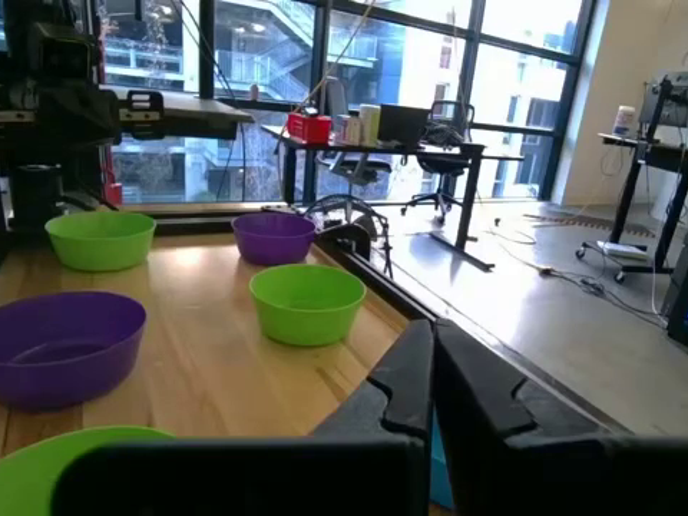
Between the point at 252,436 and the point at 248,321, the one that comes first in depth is the point at 252,436.
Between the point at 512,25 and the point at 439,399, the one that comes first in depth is the point at 439,399.
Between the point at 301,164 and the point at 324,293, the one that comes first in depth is the point at 324,293.
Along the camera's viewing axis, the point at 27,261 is 0.59 m out.
